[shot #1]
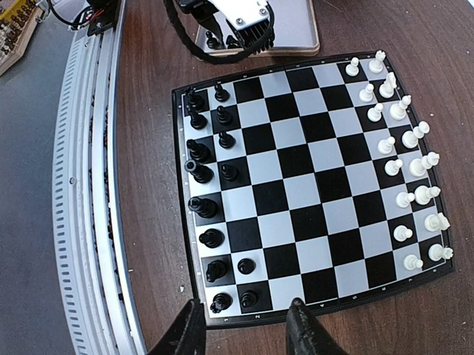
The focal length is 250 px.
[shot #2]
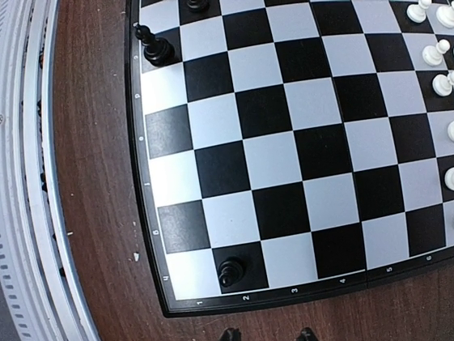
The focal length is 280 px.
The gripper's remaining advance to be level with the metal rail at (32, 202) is 4.3 inches.
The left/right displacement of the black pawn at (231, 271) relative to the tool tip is 0.8 inches to the left.
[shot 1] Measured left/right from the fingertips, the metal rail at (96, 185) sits 7.7 inches to the left.
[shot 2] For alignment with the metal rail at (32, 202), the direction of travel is left.
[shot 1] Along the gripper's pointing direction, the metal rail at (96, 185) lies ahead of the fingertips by 8.2 inches.
